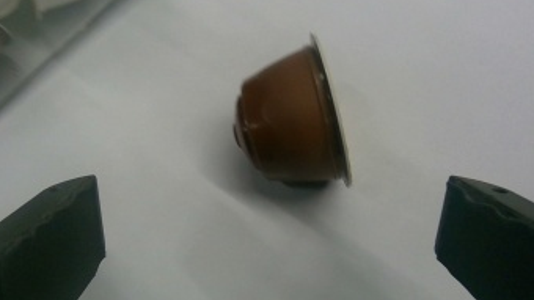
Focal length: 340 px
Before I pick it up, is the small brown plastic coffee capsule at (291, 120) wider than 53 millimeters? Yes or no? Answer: No
